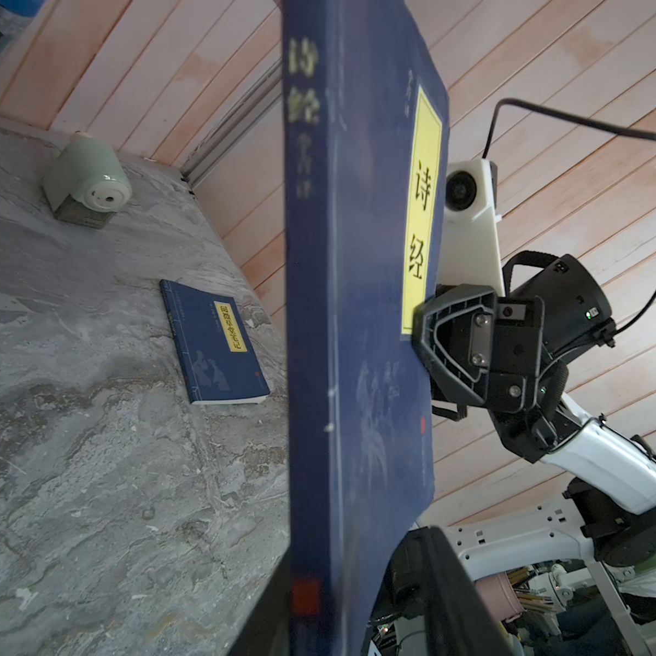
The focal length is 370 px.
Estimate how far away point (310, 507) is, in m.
0.07
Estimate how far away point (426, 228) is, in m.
0.15
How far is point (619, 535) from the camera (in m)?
0.43
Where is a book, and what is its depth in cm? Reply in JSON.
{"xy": [215, 349], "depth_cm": 53.9}
